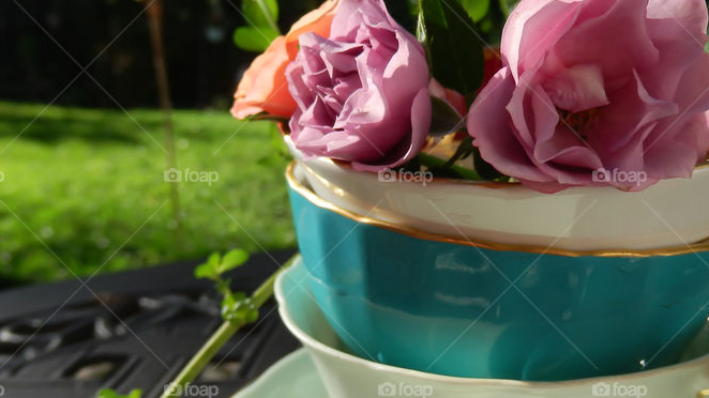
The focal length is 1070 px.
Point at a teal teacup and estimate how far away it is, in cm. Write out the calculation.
Pixel: (506, 296)
Opposite edges: (313, 284), (705, 312)
Size in pixels = √((705 - 313)² + (312 - 284)²) = 393 px
True size ≈ 7.6 cm
Distance from the camera = focal length × true size / size in pixels = 1070 × 7.6 / 393 = 20.7 cm
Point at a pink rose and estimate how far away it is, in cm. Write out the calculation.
Pixel: (600, 85)
Opposite edges: (482, 155), (707, 20)
Size in pixels = √((707 - 482)² + (155 - 20)²) = 262 px
True size ≈ 4.5 cm
Distance from the camera = focal length × true size / size in pixels = 1070 × 4.5 / 262 = 18.4 cm
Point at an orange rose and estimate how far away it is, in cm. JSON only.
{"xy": [278, 56], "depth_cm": 21.6}
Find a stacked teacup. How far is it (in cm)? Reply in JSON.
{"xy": [556, 336], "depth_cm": 20.4}
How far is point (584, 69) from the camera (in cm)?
18.2
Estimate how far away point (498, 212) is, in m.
0.19
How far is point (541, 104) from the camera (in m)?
0.18
